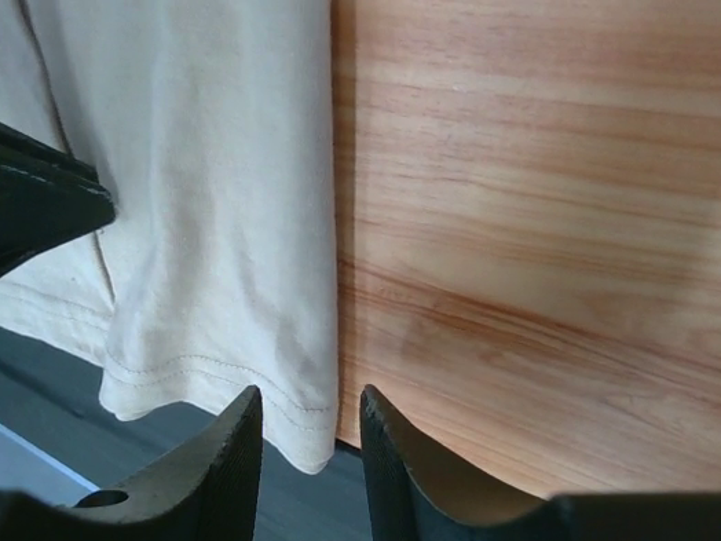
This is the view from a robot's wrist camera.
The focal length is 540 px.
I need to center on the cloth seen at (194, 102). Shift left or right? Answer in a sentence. With the gripper as reference, the cloth seen at (194, 102) sits to the left.
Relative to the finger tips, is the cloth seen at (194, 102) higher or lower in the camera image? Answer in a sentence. The cloth seen at (194, 102) is higher in the camera image.
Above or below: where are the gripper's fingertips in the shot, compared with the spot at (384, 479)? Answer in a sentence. In the shot, the gripper's fingertips are above the spot at (384, 479).
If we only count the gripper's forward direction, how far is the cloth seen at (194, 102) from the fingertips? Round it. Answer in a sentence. Moving straight along its axis, the tool tip reaches the level of the cloth seen at (194, 102) after 6 centimetres.
